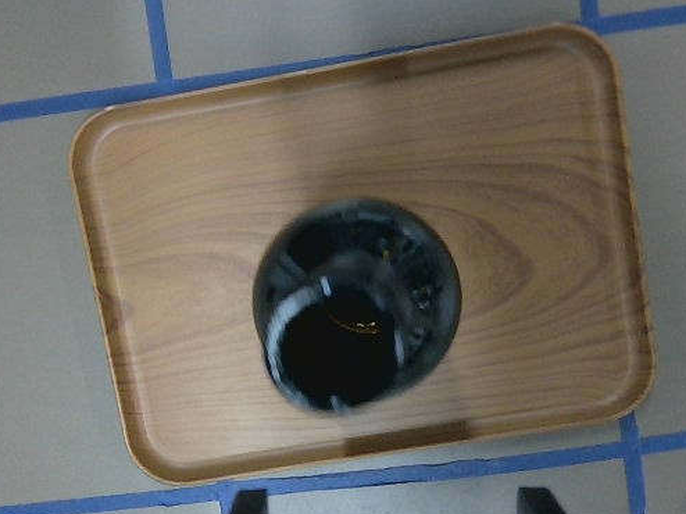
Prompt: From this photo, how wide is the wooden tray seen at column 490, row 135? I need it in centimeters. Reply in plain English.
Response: The width across the wooden tray seen at column 490, row 135 works out to 22.4 centimeters.

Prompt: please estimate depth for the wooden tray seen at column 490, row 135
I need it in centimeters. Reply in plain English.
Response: The camera sees the wooden tray seen at column 490, row 135 at a depth of 36.4 centimeters.

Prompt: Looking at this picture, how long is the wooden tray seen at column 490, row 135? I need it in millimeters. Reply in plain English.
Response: The maximum extent of the wooden tray seen at column 490, row 135 is roughly 314 millimeters.

